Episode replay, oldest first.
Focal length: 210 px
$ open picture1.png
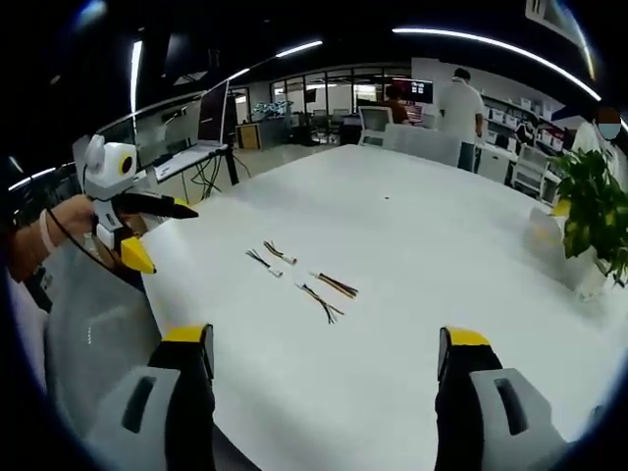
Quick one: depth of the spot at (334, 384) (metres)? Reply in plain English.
The depth is 0.186 meters.
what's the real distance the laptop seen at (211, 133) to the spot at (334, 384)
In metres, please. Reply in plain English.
~0.822 meters
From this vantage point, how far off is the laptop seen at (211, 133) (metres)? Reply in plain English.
Estimated at 0.621 meters.
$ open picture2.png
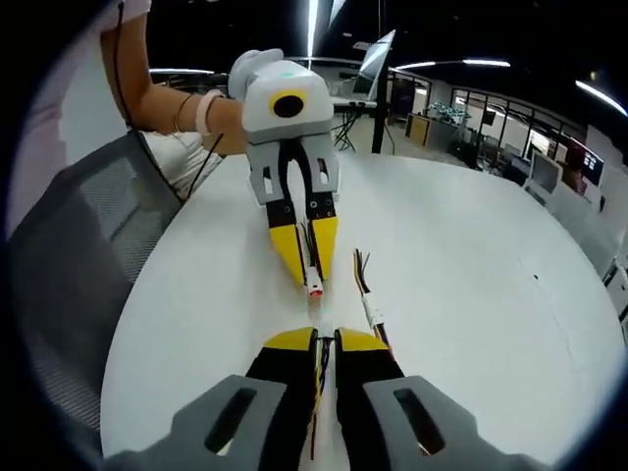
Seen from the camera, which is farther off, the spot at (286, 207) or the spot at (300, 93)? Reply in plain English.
The spot at (286, 207), I'd say.
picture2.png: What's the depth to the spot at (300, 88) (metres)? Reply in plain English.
0.119 meters.
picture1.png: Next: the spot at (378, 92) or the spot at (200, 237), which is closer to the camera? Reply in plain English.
Looks like the spot at (200, 237).
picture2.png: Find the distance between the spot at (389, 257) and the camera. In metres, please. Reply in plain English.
Somewhere near 0.230 meters.
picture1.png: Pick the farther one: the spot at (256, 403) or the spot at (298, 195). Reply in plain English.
the spot at (298, 195)
